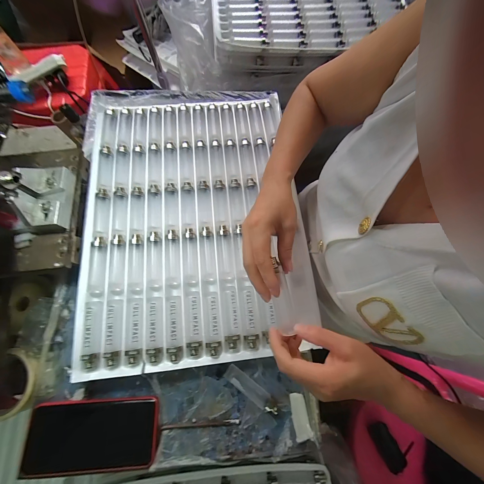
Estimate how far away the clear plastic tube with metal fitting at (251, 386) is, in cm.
31.2
